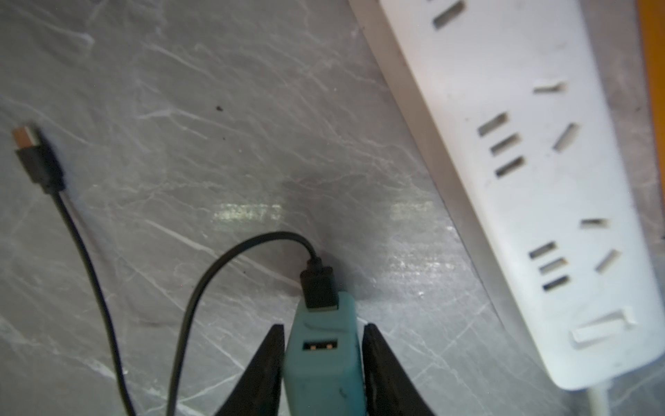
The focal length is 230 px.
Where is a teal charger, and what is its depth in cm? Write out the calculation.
Pixel: (324, 384)
Endpoints: (284, 360), (360, 353)
Apparent span = √((360 - 284)² + (360 - 353)²) = 76 px
True span ≈ 2.5 cm
Distance = focal length × true span / apparent span = 230 × 2.5 / 76 = 7.6 cm
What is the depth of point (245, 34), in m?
0.083
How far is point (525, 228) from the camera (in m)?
0.071
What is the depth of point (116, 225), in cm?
10.5
